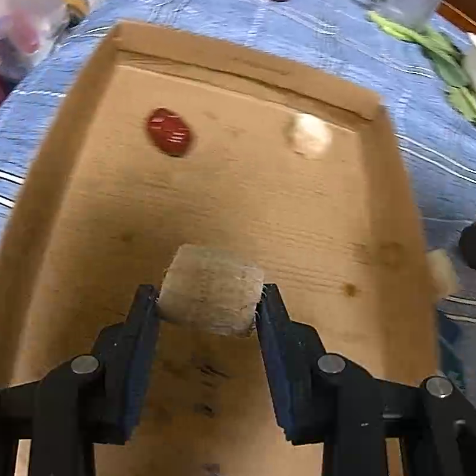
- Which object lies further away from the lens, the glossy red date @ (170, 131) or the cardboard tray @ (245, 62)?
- In terms of distance to the camera, between the glossy red date @ (170, 131) and the cardboard tray @ (245, 62) the larger belongs to the cardboard tray.
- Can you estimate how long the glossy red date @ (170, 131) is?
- The maximum extent of the glossy red date @ (170, 131) is roughly 0.031 m.
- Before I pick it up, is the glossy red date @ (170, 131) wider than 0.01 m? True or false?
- True
